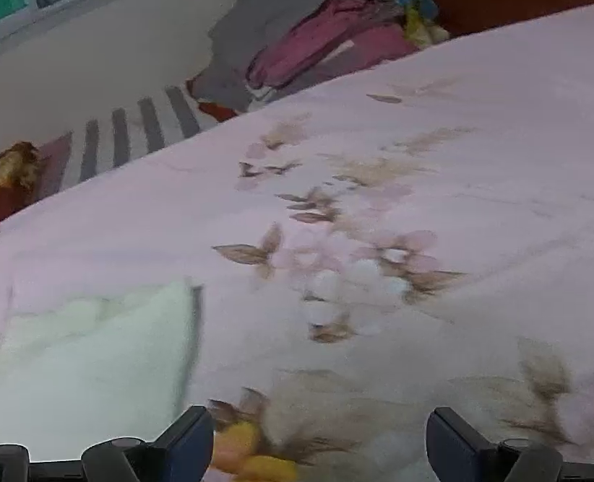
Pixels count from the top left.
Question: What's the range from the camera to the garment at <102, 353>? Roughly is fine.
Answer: about 0.29 m

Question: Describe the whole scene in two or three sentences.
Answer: A pale pink fabric surface printed with flowers and brown leaves fills most of the view, with a folded whitish cloth at the lower left. Behind it are a striped cloth and a pile of grey and dark pink fabric near a pale wall. Two dark gripper fingers reach in from the bottom edge.

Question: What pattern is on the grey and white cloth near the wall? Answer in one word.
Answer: Stripes

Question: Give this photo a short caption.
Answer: Gripper over a bed-like surface with folded cloth

